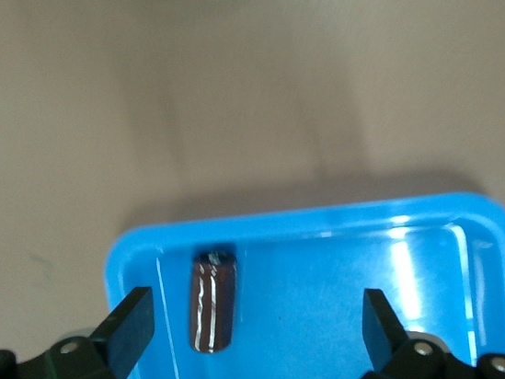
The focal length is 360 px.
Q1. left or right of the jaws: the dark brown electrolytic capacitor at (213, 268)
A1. left

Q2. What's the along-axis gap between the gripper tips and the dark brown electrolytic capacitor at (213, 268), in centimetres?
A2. 5.5

